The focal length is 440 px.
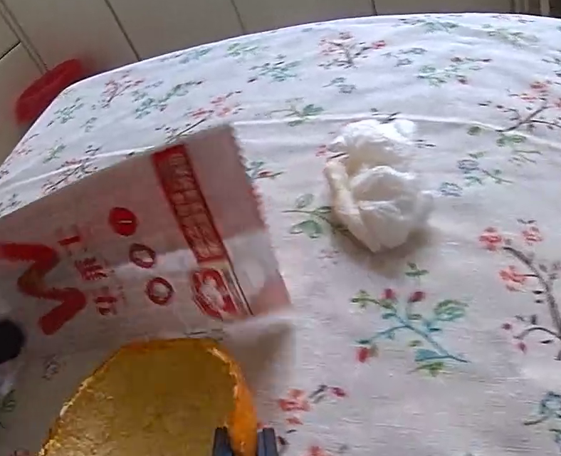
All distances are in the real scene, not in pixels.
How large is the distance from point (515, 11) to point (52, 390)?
1.224m

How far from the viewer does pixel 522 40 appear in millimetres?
255

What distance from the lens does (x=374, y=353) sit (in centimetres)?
13.2

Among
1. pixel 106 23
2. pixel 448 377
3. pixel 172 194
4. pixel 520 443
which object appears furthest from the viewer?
pixel 106 23

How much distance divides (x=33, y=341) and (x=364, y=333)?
14.3 cm

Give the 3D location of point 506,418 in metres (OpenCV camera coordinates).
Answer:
(0.066, 0.050, 0.105)

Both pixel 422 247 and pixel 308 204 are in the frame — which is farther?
pixel 308 204

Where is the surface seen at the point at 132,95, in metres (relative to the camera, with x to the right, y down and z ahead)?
(-0.119, -0.115, 0.341)

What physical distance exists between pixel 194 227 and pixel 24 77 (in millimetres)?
1512

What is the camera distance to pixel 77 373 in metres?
0.158

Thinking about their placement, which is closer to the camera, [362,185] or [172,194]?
[172,194]

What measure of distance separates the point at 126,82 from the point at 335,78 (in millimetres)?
201

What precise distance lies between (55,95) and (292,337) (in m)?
1.317

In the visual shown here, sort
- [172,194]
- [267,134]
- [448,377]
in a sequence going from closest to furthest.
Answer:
[448,377] < [172,194] < [267,134]

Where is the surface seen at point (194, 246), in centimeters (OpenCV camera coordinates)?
(-2.9, 0.6, 14.6)

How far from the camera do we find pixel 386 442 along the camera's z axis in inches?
4.37

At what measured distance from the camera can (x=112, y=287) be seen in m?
0.154

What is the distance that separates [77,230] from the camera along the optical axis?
147 millimetres

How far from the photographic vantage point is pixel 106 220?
14.5cm

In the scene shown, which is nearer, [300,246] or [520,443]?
[520,443]

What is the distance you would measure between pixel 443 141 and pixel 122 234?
0.486ft

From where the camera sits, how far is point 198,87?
31.1 centimetres

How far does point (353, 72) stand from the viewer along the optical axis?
26.7 cm
